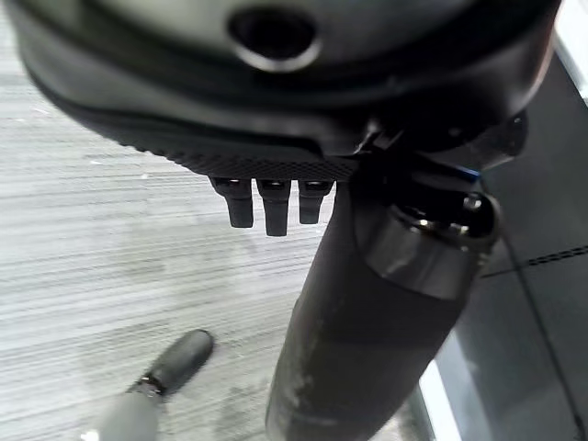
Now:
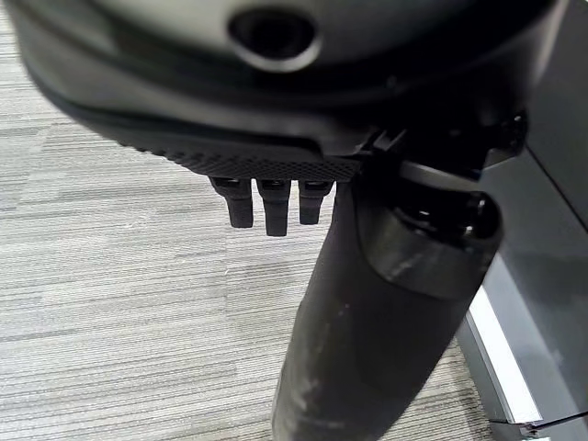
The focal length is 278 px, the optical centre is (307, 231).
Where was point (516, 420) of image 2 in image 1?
hidden
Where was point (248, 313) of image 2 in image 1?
[170, 225]
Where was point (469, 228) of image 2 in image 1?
on the gripper
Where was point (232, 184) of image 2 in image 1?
on the gripper
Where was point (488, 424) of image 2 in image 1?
hidden
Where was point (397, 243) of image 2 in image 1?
on the gripper
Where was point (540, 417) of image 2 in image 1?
hidden
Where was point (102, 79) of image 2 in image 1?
on the gripper
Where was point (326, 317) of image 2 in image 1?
on the gripper
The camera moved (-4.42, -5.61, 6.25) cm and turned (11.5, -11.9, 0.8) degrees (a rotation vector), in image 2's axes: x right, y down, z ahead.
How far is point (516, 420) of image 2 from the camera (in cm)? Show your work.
Match in image 1: hidden, so can't triangulate
Estimated depth ≈ 45.2 cm
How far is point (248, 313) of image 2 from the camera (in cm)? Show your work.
Match in image 1: (170, 225)
Lens distortion: small
Corrected for the turn = (170, 225) rotated by (-11.5, 11.9, -0.8) degrees = (235, 281)
Shift in y = 281 − 313 = -32 px
Pixels from centre = 281 − 231 = 50 px
Depth = (focal length × move down − pixels from centre × move ahead) ÷ shift = (278 × (-5.61) − 50 × 6.25) ÷ (-32) = (-1559.58 − 312.5) ÷ (-32) = -1872.08 ÷ (-32) = 58.5 cm
